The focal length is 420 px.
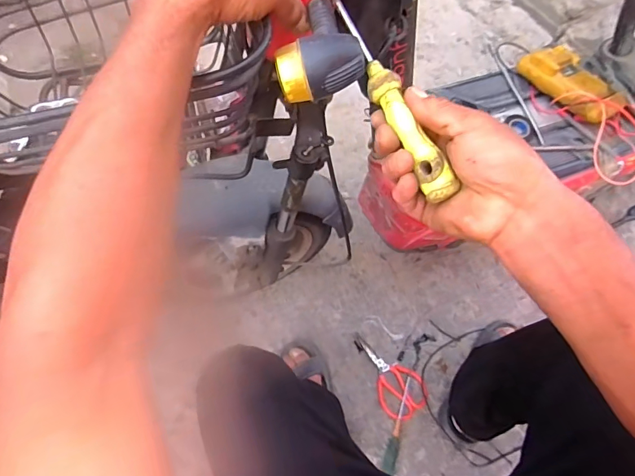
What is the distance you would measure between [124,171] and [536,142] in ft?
2.471

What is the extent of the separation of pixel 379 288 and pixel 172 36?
33.38 inches

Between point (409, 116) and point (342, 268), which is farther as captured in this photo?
point (342, 268)

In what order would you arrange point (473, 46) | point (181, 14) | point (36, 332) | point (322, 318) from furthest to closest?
point (473, 46) → point (322, 318) → point (181, 14) → point (36, 332)

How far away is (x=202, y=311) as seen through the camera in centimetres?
95.3

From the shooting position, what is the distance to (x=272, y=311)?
0.999 m

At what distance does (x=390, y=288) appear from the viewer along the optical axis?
1031 mm

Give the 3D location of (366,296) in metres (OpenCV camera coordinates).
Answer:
(0.119, 0.141, 1.022)

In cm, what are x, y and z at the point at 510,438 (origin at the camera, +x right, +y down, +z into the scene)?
(40.9, 42.5, 90.0)

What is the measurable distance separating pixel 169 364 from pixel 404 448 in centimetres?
52.1

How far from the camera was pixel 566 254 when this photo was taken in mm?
270

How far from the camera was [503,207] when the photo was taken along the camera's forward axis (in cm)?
27.5

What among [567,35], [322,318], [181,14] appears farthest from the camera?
[567,35]

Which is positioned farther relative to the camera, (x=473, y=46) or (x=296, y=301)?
(x=473, y=46)

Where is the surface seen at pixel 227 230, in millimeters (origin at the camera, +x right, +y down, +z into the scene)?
(-140, -12, 658)

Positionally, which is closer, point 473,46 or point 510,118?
point 510,118

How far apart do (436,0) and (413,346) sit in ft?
3.888

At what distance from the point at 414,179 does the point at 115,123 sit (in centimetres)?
19.8

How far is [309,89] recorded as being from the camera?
0.324 m

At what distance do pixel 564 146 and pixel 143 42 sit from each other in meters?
0.738

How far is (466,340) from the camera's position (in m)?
0.965

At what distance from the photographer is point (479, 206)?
0.286 m

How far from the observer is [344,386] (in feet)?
3.090
